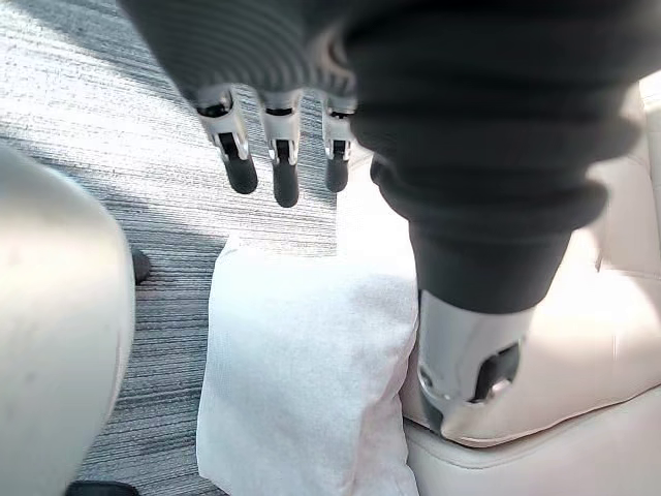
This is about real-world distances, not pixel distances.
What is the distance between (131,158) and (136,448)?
46.8 centimetres

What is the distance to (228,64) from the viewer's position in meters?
0.07

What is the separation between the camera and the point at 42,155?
0.46m

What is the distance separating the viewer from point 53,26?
0.48 metres

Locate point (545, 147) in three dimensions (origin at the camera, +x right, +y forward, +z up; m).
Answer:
(0.033, 0.049, 0.017)

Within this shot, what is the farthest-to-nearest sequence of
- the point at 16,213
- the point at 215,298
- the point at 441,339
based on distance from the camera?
the point at 215,298
the point at 16,213
the point at 441,339

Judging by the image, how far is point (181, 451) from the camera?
522mm

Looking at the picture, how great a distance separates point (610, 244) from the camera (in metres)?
0.42

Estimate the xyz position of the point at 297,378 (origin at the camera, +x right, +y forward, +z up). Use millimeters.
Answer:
(-43, 327, -127)

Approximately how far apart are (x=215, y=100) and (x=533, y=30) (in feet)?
0.31

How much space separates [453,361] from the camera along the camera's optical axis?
0.08 meters

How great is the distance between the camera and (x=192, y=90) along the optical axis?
9.2cm

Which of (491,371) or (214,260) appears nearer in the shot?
(491,371)

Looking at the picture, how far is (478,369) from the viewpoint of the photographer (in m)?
0.08

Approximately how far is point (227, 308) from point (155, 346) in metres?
0.17

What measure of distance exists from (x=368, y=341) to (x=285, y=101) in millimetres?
223

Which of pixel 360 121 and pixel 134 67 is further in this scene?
pixel 134 67

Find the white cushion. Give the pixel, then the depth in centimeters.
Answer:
(298, 382), 32.5 centimeters
